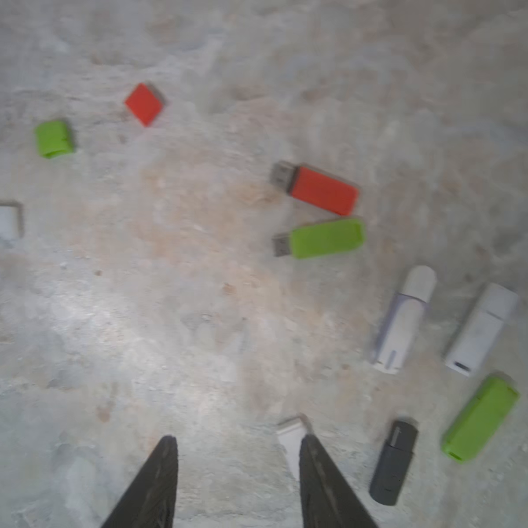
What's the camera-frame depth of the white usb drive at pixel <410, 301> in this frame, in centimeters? 18.7
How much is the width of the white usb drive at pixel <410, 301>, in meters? 0.021
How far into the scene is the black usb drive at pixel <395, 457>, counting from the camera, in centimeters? 20.3
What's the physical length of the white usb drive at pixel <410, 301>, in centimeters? 6.8
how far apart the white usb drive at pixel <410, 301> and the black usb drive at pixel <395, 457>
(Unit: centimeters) 10.2
